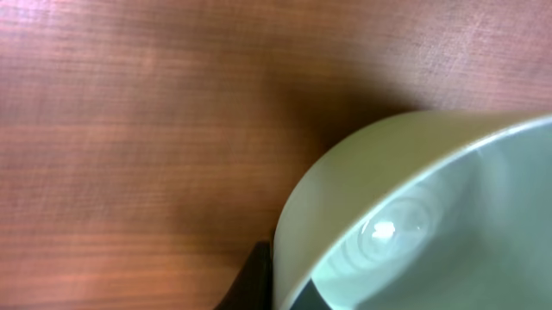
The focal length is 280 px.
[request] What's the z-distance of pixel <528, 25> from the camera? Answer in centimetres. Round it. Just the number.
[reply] 10
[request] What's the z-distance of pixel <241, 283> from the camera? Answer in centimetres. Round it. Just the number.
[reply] 6
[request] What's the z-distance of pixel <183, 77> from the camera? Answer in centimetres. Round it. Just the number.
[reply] 8
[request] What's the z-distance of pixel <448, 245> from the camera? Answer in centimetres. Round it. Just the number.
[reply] 12
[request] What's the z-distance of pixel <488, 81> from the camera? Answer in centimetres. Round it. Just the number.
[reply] 10
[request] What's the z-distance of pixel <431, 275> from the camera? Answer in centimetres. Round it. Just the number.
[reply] 12
